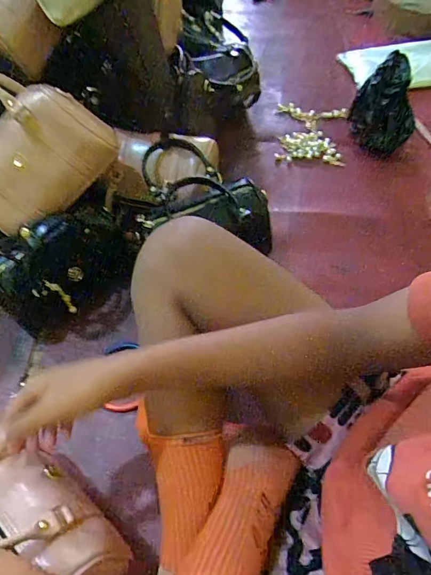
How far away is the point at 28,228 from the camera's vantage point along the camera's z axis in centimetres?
56.8

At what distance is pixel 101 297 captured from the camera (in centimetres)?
73.0

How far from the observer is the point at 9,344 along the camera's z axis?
0.70 meters

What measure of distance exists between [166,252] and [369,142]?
28.15 inches

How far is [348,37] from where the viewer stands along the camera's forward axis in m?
1.38

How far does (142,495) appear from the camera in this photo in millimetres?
594

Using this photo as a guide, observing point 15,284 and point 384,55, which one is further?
point 384,55

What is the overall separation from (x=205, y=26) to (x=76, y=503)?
120.2 centimetres

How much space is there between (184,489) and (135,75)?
2.431ft

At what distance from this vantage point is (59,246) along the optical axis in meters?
0.67

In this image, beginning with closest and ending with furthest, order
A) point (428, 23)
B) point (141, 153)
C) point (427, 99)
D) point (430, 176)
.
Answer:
point (141, 153), point (430, 176), point (427, 99), point (428, 23)

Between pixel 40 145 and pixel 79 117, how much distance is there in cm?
7.0

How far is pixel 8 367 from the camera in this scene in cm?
68.9

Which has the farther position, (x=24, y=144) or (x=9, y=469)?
(x=24, y=144)

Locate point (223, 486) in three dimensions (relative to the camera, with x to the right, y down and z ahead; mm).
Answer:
(9, 239, 498)

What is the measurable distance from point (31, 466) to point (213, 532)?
0.689 feet

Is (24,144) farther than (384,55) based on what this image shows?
No

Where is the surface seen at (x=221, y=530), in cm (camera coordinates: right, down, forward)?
(0.6, 27.1, 46.1)

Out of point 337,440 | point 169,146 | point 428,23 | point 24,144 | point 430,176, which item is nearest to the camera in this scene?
point 337,440

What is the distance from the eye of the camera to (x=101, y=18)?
2.205 ft

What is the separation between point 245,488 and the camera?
0.50 meters

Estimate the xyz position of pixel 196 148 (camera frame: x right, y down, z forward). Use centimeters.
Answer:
(-3.7, -26.4, 78.6)

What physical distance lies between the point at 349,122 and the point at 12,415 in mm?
972
